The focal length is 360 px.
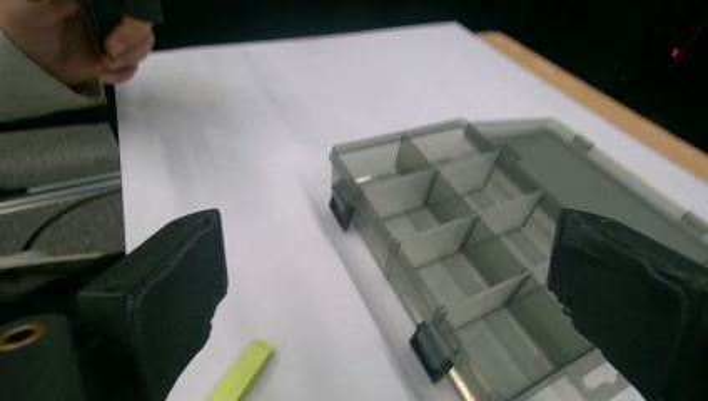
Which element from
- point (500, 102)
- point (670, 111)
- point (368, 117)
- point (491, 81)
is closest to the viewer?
point (368, 117)

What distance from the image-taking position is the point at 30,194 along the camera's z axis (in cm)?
103.9

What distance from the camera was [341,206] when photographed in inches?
10.17

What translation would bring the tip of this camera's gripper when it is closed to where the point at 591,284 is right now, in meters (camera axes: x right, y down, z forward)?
(0.040, 0.011, -0.038)

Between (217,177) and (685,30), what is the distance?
6.570ft

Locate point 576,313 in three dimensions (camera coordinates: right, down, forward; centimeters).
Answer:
(4.9, 2.5, 7.9)

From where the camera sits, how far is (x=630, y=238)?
0.07 m

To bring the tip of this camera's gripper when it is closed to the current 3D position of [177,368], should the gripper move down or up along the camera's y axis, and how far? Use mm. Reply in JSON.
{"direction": "down", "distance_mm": 25}

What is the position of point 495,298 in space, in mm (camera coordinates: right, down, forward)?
(83, 58, 213)

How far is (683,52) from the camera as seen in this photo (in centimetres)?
151.1

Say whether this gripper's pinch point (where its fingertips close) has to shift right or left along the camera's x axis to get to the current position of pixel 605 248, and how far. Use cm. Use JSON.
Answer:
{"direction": "right", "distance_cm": 4.1}

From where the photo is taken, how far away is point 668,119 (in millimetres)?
1551

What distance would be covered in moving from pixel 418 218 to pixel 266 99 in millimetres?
216

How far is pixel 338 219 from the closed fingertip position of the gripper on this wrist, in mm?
160

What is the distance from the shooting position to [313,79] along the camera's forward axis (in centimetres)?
43.0

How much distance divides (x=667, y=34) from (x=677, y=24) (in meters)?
0.04

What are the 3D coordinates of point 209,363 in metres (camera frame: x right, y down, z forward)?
(-0.080, 0.090, 0.200)

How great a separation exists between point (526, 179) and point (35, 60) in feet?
1.28

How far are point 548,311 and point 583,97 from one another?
1.355 feet

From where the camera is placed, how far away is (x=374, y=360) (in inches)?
8.22

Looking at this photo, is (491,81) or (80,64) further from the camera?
(491,81)

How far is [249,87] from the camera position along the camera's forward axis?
0.40m

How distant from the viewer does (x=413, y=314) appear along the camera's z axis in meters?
0.22

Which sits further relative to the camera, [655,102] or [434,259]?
[655,102]

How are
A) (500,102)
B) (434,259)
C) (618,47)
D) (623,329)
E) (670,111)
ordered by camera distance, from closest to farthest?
(623,329) → (434,259) → (500,102) → (618,47) → (670,111)

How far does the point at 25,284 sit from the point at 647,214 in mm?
526

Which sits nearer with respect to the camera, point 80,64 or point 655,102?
point 80,64
